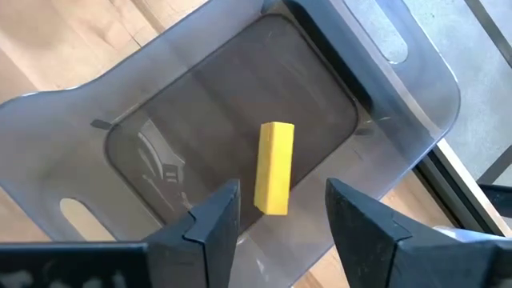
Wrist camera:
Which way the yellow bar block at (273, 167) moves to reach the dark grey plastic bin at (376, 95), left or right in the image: right.
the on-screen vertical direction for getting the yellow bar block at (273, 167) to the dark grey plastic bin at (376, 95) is up
